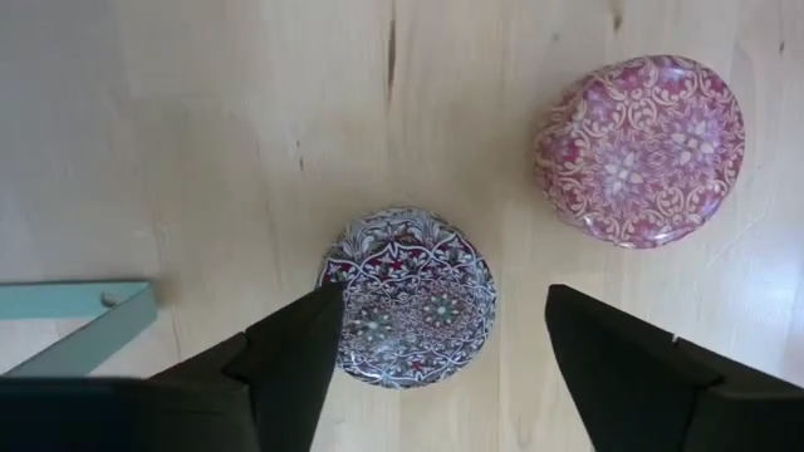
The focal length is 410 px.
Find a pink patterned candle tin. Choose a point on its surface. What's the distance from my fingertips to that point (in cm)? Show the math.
Where the fingertips would meet: pixel (443, 301), depth ~ 11.0 cm
Pink patterned candle tin: pixel (641, 138), depth ~ 13.3 cm
Forward = object depth - fingertip depth = 13.3 - 11.0 = 2.3 cm
Right of the fingertips ~ 6.8 cm
Down from the fingertips ~ -4.9 cm
Distance = sqrt(forward**2 + right**2 + down**2) = sqrt(2.3**2 + 6.8**2 + (-4.9)**2) = 8.7 cm
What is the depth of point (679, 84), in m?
0.13
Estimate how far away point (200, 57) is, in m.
0.15
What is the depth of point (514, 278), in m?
0.18
